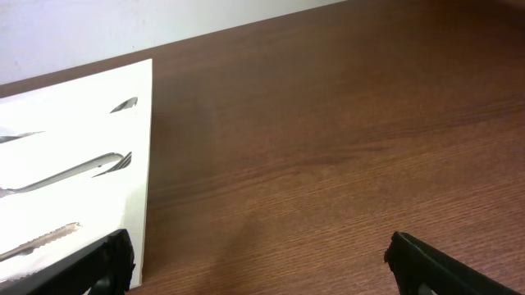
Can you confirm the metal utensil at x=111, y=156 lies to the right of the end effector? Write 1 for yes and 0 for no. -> 0
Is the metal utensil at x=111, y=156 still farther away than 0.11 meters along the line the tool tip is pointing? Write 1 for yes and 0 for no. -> 1
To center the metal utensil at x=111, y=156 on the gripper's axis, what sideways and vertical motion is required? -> left: 0.184 meters; down: 0.076 meters
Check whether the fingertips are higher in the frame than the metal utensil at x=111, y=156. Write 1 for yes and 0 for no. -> 0
